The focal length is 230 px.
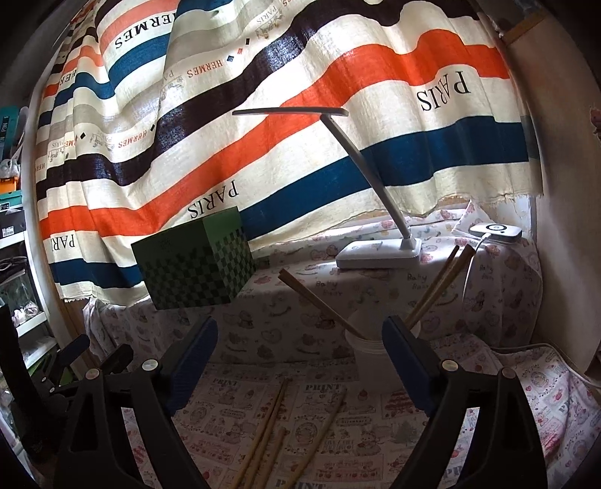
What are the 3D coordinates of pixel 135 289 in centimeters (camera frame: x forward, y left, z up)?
(43.7, 38.8, -8.5)

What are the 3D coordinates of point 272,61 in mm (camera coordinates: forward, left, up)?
(311, 52, 349)

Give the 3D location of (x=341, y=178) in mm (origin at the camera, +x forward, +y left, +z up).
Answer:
(382, -71, 131)

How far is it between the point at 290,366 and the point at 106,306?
1.681 ft

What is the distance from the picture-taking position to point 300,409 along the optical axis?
0.269 meters

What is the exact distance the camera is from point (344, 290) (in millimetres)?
324

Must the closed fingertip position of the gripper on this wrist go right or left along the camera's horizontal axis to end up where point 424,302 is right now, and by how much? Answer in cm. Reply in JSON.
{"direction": "right", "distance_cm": 13.2}

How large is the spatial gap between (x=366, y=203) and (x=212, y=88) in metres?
0.371

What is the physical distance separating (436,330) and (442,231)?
0.182 metres

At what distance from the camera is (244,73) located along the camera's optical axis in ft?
1.149

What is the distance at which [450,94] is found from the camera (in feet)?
0.662

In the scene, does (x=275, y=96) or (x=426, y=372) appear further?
(x=275, y=96)

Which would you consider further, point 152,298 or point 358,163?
point 152,298

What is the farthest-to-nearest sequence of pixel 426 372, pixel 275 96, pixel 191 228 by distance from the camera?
pixel 275 96 → pixel 191 228 → pixel 426 372

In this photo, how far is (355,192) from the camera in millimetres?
383

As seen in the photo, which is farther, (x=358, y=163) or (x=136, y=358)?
(x=136, y=358)

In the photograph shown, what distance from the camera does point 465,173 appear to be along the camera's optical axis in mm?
260

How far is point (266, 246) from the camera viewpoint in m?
0.446

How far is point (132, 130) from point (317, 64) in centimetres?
43.4

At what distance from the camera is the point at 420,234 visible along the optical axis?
38.5 cm

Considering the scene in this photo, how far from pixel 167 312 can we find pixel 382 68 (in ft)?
1.764

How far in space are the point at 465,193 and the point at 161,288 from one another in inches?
20.60

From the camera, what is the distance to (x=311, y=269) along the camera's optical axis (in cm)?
39.1

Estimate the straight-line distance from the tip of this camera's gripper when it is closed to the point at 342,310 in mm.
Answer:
218

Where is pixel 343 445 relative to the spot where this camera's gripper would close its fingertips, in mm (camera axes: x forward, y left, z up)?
(67, -49, -186)

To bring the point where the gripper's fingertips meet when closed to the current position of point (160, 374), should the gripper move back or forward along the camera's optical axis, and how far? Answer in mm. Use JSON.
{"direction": "back", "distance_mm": 65}

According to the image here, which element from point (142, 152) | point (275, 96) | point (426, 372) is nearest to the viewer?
point (426, 372)
